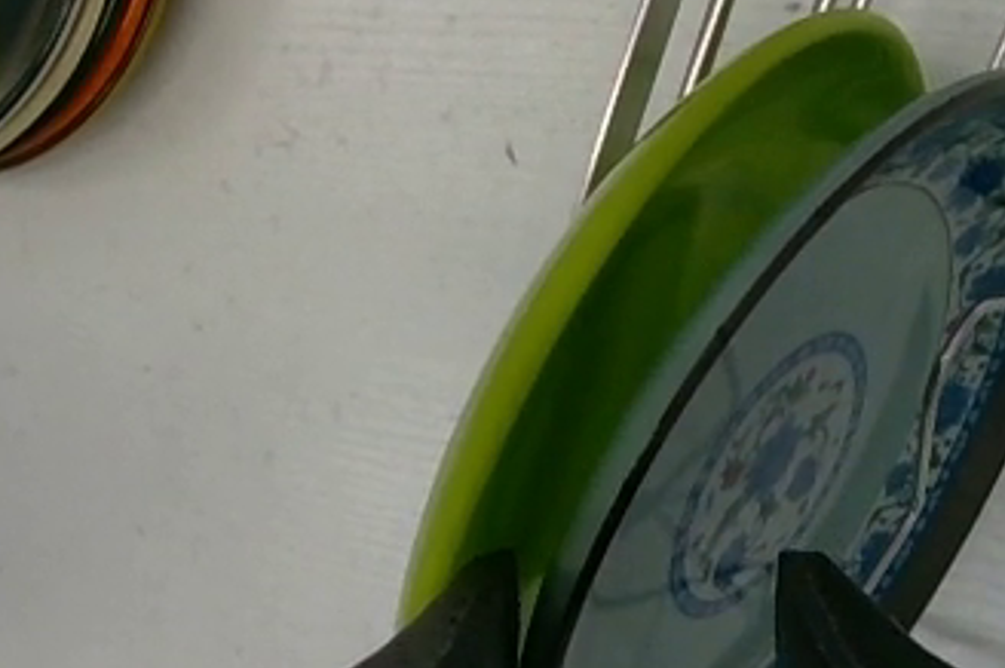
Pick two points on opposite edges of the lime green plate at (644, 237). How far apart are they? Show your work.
Actual size ≈ 9.3 cm
Edge pixels: (401, 599), (855, 12)
Apparent size = √((855 - 401)² + (599 - 12)²) = 742 px
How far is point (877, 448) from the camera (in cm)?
20.8
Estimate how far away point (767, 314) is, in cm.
15.8
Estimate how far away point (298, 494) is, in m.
0.319
